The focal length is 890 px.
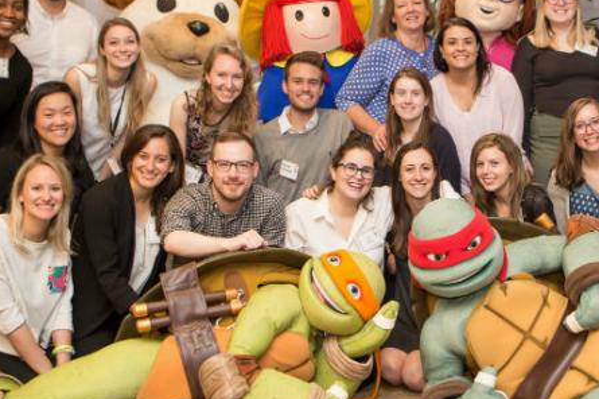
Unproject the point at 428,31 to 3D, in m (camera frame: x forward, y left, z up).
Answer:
(3.66, -0.54, 0.70)

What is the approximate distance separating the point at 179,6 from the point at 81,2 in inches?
28.2

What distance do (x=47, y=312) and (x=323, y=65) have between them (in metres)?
1.29

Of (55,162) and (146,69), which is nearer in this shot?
(55,162)

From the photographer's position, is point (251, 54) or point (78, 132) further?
point (251, 54)

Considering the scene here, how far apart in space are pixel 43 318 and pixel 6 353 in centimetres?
14

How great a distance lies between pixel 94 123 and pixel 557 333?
72.2 inches

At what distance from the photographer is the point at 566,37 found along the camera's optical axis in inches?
139

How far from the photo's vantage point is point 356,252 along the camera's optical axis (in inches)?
106

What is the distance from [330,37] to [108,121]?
95cm

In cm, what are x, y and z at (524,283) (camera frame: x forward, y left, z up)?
(258, -66, -25)

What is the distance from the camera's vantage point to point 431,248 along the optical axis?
252cm

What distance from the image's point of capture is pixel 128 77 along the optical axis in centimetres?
343

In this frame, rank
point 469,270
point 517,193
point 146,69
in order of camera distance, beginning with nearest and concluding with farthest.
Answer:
point 469,270
point 517,193
point 146,69

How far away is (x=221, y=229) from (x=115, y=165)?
0.56 meters

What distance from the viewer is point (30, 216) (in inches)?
109

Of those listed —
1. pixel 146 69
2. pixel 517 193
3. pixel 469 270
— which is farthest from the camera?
pixel 146 69

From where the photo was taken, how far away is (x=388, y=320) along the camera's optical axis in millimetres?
2552

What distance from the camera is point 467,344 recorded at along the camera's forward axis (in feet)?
8.52

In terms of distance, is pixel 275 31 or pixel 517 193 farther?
pixel 275 31

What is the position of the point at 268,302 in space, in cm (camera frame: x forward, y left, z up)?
(258, 8, -29)

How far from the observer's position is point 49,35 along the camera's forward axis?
141 inches

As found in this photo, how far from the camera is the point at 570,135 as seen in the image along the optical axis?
3093mm
